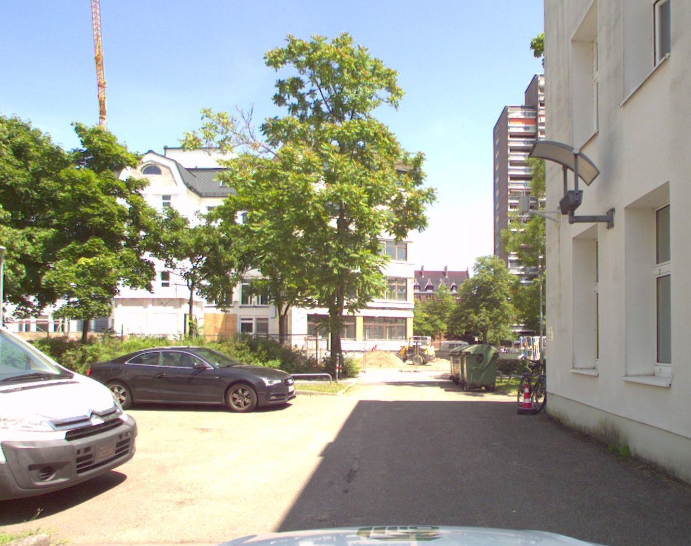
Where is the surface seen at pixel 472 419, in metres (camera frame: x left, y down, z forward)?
(-2.46, 2.76, 9.24)

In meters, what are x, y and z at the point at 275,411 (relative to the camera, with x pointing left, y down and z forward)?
(1.44, 2.94, 10.69)

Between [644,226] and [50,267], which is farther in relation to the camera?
[50,267]

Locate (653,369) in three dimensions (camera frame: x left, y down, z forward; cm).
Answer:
(-412, 125, 627)

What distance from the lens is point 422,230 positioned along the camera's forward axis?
23.8m

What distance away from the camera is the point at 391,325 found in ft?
172

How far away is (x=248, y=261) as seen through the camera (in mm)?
22291

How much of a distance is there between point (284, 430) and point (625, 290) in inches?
227

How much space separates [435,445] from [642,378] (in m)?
2.92

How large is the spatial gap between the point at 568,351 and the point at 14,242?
19.4 m

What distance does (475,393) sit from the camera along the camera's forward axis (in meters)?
14.6

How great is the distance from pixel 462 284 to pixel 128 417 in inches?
2386

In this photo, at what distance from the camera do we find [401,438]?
7.63 m

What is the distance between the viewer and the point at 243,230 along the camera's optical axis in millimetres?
24474

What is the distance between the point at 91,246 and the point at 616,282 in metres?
19.1

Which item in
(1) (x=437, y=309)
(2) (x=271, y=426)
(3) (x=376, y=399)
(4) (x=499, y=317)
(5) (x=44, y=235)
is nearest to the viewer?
(2) (x=271, y=426)

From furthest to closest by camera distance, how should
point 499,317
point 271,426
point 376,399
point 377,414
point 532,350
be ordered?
1. point 499,317
2. point 532,350
3. point 376,399
4. point 377,414
5. point 271,426

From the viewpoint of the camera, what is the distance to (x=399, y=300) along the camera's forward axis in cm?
5303

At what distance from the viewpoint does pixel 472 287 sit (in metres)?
62.6

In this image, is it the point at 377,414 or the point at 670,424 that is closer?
the point at 670,424

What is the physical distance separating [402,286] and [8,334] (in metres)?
50.5

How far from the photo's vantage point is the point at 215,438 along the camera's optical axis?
7.87m

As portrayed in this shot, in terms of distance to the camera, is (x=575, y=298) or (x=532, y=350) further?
(x=532, y=350)
